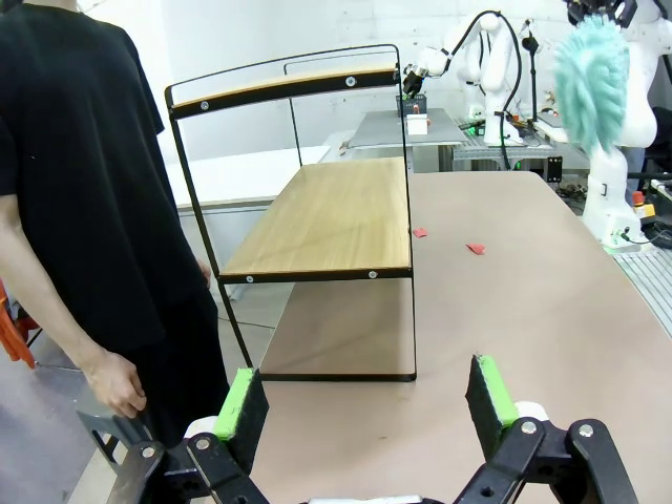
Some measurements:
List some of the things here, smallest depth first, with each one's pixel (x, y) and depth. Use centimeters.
gray plastic stool: [98, 419]; 97.2 cm
white small box: [417, 124]; 193.9 cm

